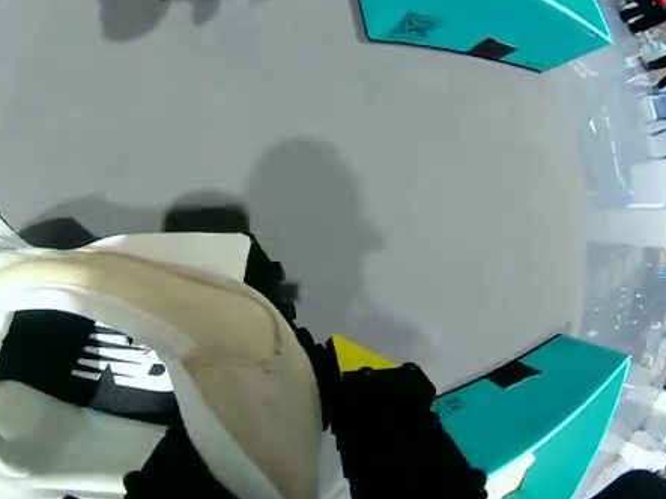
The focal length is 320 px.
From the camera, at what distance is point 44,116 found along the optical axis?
190 mm

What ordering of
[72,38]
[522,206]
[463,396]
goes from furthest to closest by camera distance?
[522,206], [463,396], [72,38]

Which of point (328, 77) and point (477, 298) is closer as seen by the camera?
point (328, 77)

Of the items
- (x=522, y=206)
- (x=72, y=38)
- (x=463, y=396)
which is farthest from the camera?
(x=522, y=206)

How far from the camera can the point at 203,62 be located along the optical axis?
23.3cm

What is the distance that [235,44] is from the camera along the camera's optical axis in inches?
9.38

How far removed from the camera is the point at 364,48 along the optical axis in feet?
0.894

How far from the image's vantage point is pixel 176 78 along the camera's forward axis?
228mm

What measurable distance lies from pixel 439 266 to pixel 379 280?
6.9 cm

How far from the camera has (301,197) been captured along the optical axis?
270 millimetres

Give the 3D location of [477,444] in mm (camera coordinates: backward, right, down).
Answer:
(-237, 139, 184)

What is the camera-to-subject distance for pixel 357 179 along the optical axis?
0.282 metres

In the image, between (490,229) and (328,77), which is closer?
(328,77)

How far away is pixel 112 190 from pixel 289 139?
164 millimetres

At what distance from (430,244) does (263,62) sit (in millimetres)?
237

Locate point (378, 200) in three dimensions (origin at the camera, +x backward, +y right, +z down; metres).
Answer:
(-0.290, 0.042, -0.045)

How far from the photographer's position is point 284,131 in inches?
10.24

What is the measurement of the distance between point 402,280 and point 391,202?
0.249 ft

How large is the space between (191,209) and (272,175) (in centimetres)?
7.5

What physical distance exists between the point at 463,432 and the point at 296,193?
0.282m

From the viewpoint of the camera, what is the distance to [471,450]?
0.232 meters

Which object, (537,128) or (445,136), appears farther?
(537,128)

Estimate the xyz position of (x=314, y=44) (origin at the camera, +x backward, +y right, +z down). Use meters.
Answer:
(-0.259, -0.013, -0.195)
